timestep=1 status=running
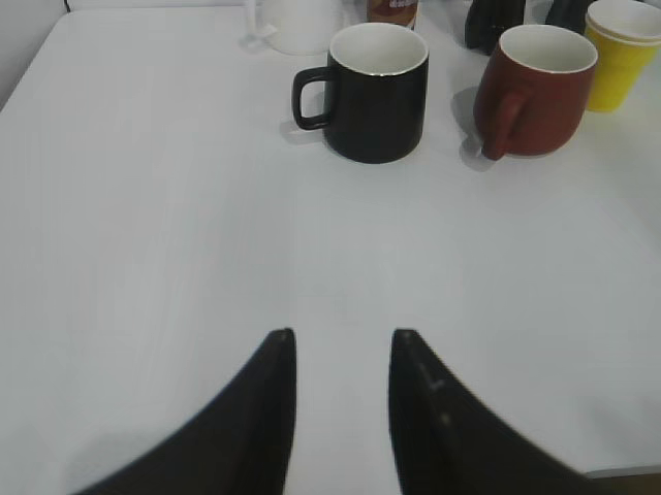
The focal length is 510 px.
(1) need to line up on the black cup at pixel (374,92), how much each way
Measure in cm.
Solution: 2.9 centimeters to the right, 3.2 centimeters up
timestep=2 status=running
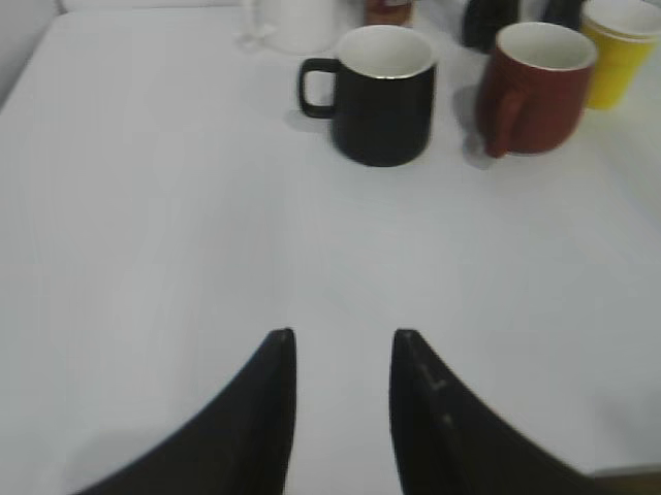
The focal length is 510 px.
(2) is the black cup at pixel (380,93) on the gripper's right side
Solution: Yes
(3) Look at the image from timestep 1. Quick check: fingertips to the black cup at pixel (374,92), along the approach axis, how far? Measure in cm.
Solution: 29.7 centimeters
